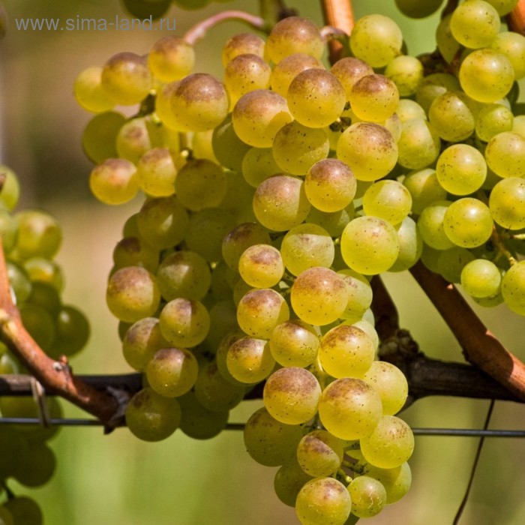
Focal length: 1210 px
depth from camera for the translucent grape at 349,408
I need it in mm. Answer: About 267 millimetres from the camera.
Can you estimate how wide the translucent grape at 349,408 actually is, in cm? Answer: Around 1.4 centimetres, I'd say.
